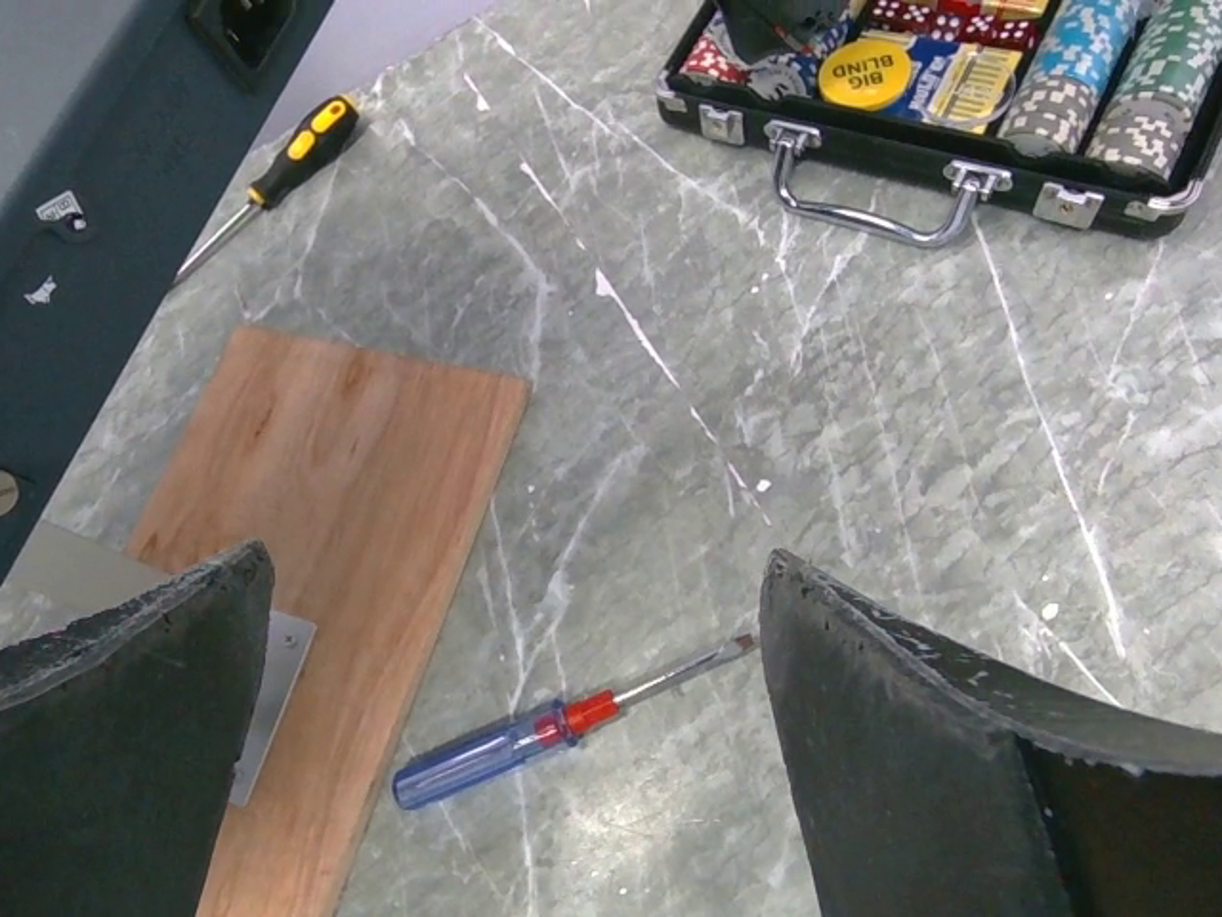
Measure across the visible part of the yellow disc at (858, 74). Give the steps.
Actual span ≈ 5.0 cm
Edge pixels: (820, 74), (911, 74)
Span in pixels = 911 − 820 = 91 px
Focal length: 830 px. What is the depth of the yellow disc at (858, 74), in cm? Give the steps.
Depth = focal length × actual span / span in pixels = 830 × 5.0 / 91 = 45.6 cm
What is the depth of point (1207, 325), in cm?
40.3
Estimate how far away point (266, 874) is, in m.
0.414
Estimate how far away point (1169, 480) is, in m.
0.382
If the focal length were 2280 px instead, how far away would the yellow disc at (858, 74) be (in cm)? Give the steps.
Depth = focal length × actual span / span in pixels = 2280 × 5.0 / 91 = 125.3 cm
